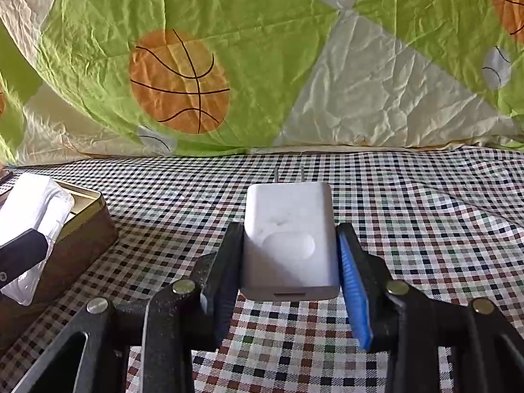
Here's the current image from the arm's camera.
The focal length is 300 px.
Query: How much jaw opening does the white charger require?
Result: 3.5 cm.
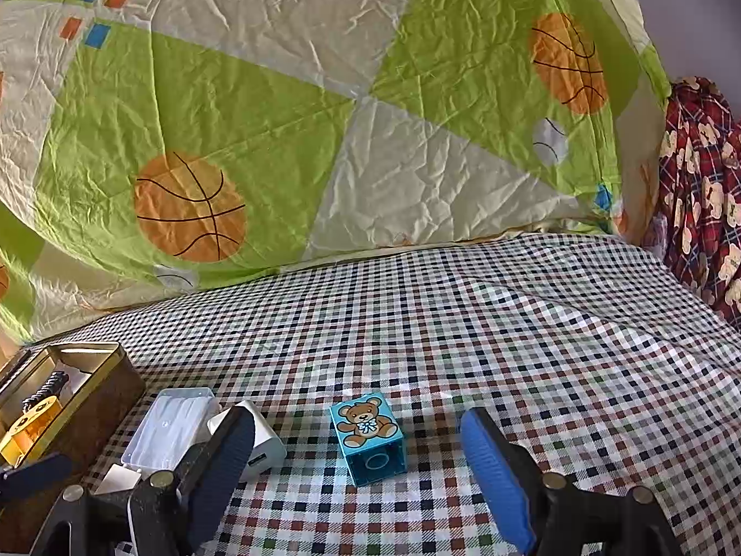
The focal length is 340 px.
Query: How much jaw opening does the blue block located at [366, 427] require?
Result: 3.2 cm.
